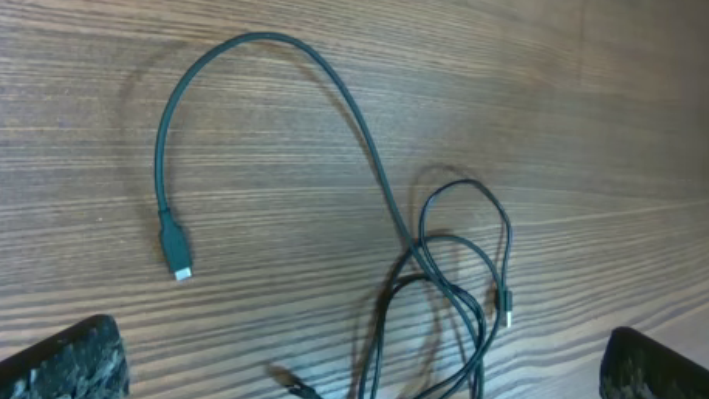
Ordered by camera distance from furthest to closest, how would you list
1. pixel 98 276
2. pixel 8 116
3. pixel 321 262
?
1. pixel 321 262
2. pixel 98 276
3. pixel 8 116

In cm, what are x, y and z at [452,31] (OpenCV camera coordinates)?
(7.3, -12.5, 36.5)

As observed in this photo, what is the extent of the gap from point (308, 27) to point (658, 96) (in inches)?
17.30

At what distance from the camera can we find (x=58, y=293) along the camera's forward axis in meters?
0.241

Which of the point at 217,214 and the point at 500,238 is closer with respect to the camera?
the point at 217,214

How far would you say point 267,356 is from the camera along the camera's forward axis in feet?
0.997

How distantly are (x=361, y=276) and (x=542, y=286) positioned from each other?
19.8 cm

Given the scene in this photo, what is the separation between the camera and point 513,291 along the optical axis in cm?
42.5

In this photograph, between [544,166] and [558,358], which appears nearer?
[544,166]

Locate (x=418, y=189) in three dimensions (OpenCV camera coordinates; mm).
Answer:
(46, -8, 359)

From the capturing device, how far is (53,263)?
0.239 meters

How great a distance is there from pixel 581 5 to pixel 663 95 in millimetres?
180

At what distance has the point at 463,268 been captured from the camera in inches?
15.35

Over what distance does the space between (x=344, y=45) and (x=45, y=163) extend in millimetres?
178

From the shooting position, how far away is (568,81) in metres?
0.448

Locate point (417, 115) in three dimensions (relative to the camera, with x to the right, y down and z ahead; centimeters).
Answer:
(4.5, -6.0, 35.3)

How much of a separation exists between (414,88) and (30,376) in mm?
307

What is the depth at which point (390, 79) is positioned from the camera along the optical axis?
1.107 feet

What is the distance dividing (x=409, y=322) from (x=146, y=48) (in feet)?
0.806

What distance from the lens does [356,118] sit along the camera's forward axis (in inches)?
12.78

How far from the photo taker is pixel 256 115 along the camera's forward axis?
0.942 feet

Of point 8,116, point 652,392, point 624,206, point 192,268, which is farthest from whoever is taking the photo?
point 624,206

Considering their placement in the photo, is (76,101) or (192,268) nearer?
(76,101)
